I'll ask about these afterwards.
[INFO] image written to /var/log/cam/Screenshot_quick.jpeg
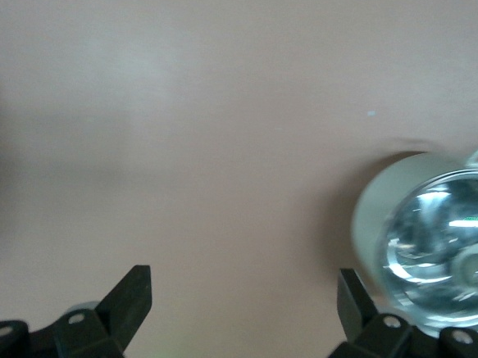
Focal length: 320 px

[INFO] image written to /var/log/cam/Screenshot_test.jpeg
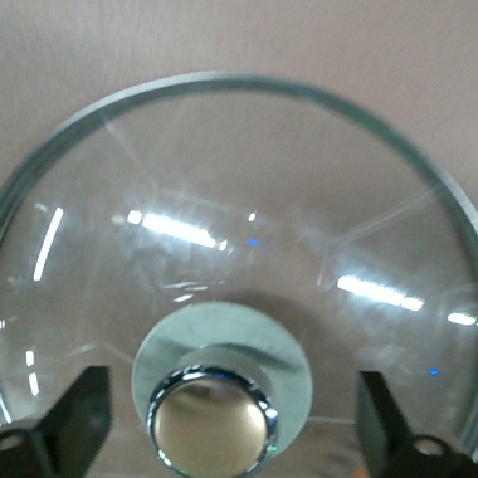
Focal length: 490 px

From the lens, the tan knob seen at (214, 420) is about 0.16m away.
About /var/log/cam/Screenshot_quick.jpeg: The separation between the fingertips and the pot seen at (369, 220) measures 0.36m.
